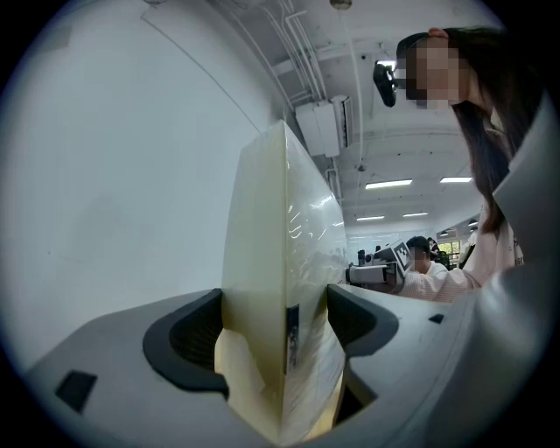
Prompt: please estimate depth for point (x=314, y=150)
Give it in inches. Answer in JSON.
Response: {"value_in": 74.5}

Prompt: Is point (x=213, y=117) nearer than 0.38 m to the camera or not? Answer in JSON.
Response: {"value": false}

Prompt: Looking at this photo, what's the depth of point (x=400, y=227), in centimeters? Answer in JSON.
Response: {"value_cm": 440.7}

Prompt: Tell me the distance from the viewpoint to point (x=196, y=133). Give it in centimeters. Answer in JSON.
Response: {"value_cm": 50.7}

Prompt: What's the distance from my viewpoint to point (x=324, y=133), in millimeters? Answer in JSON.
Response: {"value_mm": 1564}

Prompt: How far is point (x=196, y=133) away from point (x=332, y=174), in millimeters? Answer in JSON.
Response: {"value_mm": 2436}

